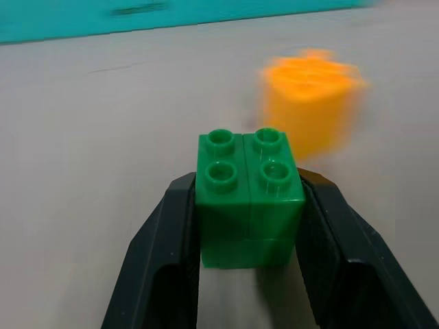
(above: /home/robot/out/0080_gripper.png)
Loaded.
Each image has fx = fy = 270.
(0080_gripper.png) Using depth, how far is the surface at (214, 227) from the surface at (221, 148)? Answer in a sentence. That's roughly 2.5 cm.
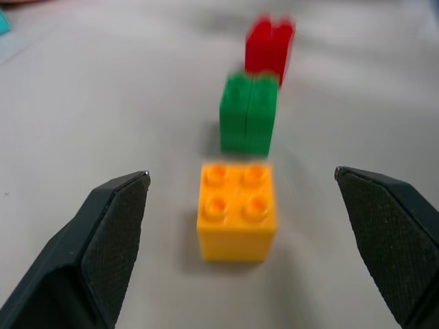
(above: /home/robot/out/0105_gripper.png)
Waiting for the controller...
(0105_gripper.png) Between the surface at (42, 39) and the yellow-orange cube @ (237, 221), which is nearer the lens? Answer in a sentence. It's the yellow-orange cube @ (237, 221).
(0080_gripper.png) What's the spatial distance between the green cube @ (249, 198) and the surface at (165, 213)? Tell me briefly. 2.3 cm or so.
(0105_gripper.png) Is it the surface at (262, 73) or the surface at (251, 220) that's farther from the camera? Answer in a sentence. The surface at (262, 73) sits farther back.
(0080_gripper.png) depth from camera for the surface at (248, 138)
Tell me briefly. Approximately 9.6 cm.
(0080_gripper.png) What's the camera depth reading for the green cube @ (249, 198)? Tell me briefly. Maybe 7.5 cm.
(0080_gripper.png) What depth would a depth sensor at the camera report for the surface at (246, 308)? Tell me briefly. Depth: 8.6 cm.
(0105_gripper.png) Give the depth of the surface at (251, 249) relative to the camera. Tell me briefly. 11.5 cm or so.
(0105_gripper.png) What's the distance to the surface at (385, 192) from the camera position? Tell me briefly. About 7.4 cm.
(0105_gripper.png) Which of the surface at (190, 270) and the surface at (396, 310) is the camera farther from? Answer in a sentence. My answer is the surface at (190, 270).
